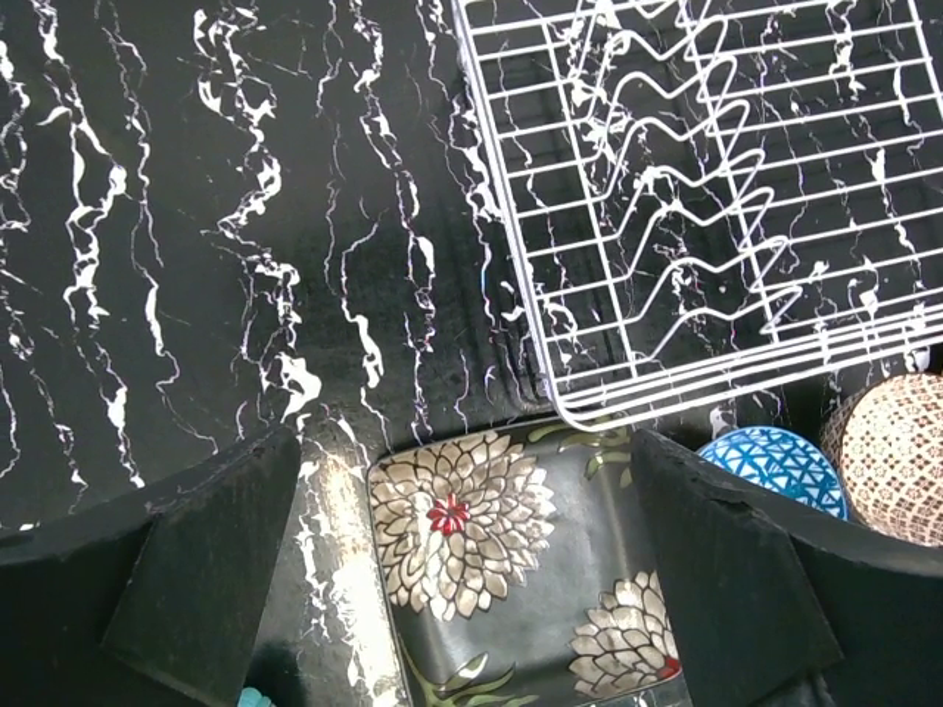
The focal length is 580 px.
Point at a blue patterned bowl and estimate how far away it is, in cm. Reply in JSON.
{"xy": [771, 457], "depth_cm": 37.7}
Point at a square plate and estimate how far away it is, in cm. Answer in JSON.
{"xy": [516, 553], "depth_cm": 40.4}
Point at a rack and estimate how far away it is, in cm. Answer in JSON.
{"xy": [718, 170], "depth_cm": 44.6}
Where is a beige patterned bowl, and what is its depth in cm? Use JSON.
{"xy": [889, 452], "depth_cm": 37.2}
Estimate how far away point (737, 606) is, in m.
0.09
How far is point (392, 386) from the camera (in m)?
0.41
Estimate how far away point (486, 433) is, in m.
0.39
